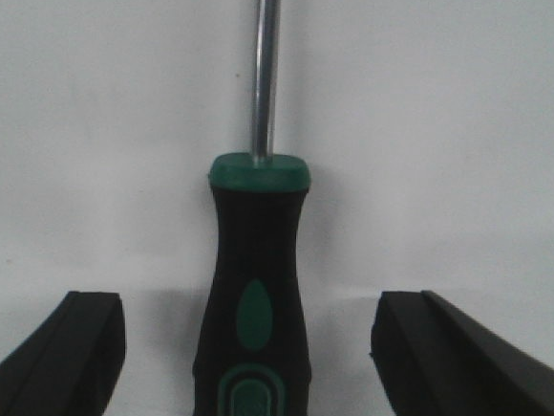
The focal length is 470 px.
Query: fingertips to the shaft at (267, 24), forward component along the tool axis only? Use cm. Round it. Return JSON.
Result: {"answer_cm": 3}
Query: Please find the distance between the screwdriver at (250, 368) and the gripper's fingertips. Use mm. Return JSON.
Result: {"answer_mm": 12}
